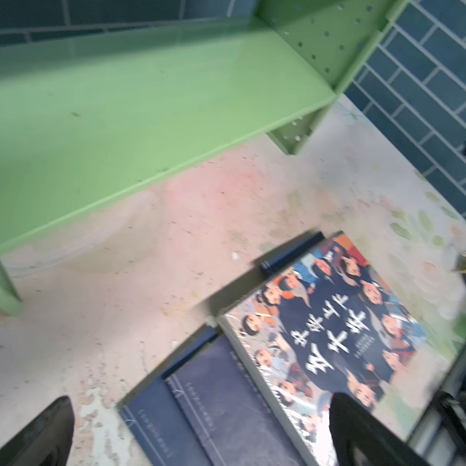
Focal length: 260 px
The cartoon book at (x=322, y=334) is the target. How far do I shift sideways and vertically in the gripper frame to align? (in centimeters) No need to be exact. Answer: 15 cm right, then 14 cm down
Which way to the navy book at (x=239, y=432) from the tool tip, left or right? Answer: Right
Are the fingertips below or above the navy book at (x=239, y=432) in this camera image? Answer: Above
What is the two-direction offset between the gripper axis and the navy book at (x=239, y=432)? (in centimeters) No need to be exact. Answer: 4 cm right, then 19 cm down
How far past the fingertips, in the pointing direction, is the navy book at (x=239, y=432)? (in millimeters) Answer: ~104 mm
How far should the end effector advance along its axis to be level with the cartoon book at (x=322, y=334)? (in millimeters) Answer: ~182 mm
